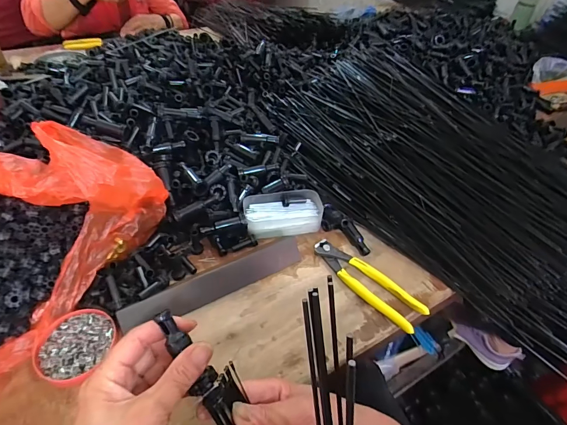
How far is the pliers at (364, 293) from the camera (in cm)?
47.2
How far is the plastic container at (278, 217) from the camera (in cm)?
54.4
